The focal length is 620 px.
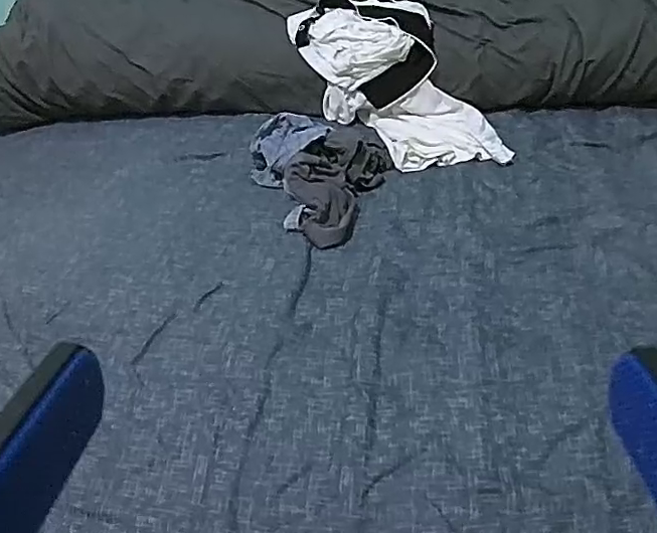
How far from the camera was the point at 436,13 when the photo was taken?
3.307 ft

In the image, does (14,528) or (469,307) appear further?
(469,307)

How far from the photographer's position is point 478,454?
520 millimetres

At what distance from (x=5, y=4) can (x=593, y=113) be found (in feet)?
4.521

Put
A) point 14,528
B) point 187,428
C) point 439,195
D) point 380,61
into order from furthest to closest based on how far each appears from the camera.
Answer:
point 380,61, point 439,195, point 187,428, point 14,528

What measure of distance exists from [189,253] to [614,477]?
563mm

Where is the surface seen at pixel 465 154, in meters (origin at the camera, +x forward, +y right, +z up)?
(0.911, 0.207, 0.167)

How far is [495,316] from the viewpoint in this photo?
65.0 cm

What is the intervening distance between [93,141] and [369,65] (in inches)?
20.32

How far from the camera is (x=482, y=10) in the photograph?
0.995 m

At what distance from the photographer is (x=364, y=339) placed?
0.648 meters

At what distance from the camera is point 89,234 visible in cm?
83.9

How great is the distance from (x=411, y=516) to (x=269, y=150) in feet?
1.902

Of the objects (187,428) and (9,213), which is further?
(9,213)

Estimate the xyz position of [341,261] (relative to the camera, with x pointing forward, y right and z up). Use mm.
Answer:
(759, 16, 5)

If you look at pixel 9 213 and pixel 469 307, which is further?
pixel 9 213

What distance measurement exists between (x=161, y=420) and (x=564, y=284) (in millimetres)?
458

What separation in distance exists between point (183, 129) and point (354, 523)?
0.775 meters

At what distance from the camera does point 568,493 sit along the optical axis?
0.474 m

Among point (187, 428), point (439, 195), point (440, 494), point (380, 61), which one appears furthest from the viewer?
point (380, 61)

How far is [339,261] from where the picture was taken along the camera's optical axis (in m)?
0.759

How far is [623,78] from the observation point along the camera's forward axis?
923mm

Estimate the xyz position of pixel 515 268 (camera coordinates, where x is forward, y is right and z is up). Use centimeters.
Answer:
(70.5, 21.8, -0.5)
